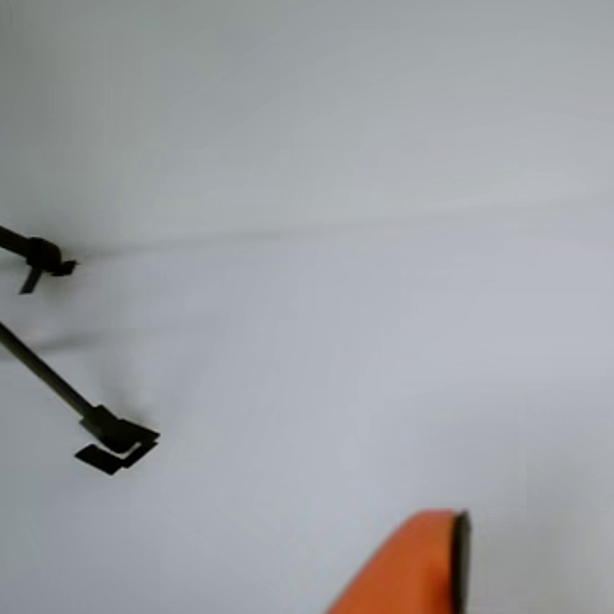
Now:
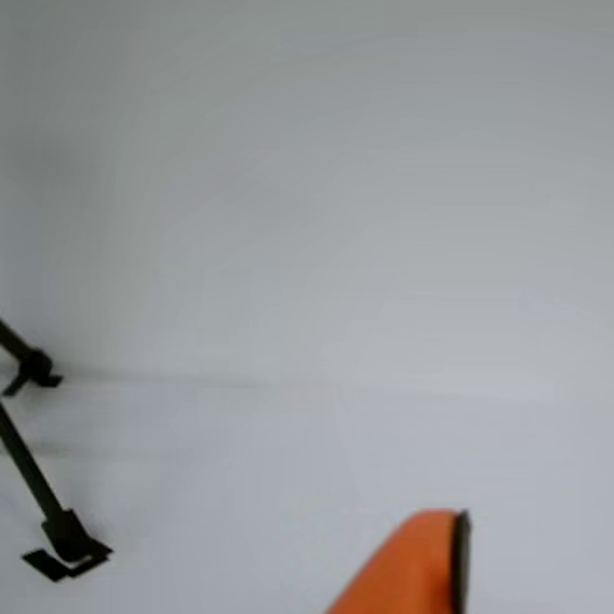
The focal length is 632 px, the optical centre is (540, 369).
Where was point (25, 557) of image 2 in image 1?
[77, 454]
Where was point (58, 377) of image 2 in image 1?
[71, 263]
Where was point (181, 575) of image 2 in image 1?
[230, 448]
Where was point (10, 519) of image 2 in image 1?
[52, 419]
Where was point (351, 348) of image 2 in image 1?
[357, 178]
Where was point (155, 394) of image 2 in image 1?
[169, 264]
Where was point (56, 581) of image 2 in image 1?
[112, 473]
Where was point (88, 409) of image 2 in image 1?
[106, 292]
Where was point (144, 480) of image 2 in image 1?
[176, 357]
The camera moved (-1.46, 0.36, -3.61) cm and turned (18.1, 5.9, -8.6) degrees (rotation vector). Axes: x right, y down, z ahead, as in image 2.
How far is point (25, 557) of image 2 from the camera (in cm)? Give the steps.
Match in image 1: (77, 454)
Lens distortion: small
Without the rotation = (77, 454) rotated by (-18.1, -5.9, 8.6) degrees = (-104, 599)
Parallax in x = -104 - 25 = -129 px
Pixels from centre = -104 - 540 = -644 px
Depth = (focal length * move right - pixels from centre * move ahead) / parallax = (632 * (-1.46) - (-644) * (-3.61)) / (-129) = (-922.72 - 2324.84) / (-129) = -3247.56 / (-129) = 25.2 cm
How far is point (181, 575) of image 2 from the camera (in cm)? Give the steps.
Match in image 1: (230, 448)
Lens distortion: small
Without the rotation = (230, 448) rotated by (-18.1, -5.9, 8.6) degrees = (86, 616)
Parallax in x = 86 - 181 = -95 px
Pixels from centre = 86 - 540 = -454 px
Depth = (focal length * move right - pixels from centre * move ahead) / parallax = (632 * (-1.46) - (-454) * (-3.61)) / (-95) = (-922.72 - 1638.94) / (-95) = -2561.66 / (-95) = 27.0 cm
